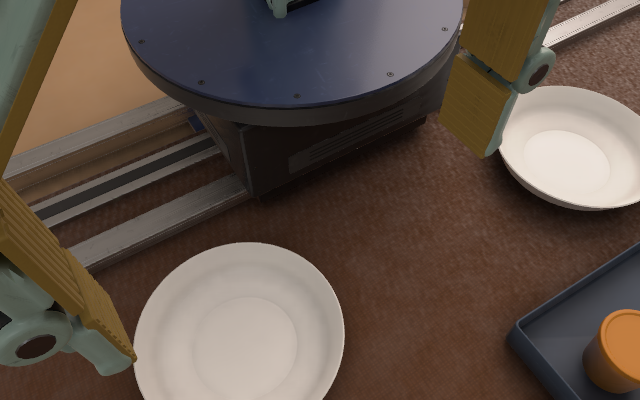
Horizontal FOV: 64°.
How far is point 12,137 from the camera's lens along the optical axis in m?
0.102

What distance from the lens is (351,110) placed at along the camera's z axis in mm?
620

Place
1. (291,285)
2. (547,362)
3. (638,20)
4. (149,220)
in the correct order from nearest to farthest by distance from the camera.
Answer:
(547,362), (291,285), (149,220), (638,20)

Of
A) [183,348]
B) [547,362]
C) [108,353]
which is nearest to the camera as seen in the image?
[108,353]

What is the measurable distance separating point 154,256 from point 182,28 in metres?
0.329

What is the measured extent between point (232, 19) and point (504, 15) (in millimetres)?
561

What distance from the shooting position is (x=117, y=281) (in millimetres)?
735

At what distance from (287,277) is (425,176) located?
29.5cm

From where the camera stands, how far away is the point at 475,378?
2.137ft

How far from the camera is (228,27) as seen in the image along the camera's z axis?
0.684m

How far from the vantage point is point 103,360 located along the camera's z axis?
179 mm

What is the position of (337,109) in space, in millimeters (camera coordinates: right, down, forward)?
(21, -109, 611)

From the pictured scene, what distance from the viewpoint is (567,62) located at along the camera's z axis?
3.307 feet

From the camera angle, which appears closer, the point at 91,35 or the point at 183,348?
the point at 183,348

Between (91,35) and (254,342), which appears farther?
(91,35)

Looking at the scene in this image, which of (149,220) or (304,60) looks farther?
(149,220)

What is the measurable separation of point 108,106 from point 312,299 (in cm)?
57.1

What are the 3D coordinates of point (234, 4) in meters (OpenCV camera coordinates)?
(-0.120, -0.274, 0.714)

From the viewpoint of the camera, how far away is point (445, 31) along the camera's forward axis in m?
0.675

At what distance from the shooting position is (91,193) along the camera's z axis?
812 mm

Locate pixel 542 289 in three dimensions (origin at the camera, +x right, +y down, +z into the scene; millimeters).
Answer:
(316, 127, 723)

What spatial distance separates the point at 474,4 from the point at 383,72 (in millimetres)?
430

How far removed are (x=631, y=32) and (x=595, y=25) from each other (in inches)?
3.52
